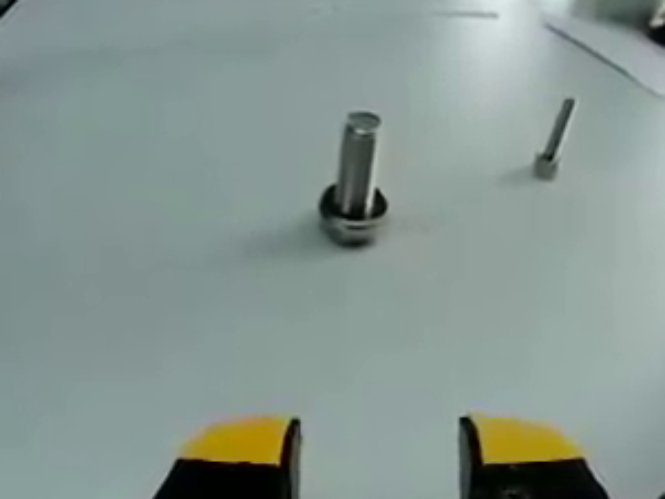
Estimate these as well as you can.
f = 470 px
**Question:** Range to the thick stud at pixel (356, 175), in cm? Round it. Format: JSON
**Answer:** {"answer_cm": 22}

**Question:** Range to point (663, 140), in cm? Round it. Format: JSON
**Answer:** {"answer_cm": 38}

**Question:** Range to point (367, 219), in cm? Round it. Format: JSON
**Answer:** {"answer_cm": 24}

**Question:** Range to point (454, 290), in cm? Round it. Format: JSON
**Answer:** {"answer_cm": 23}

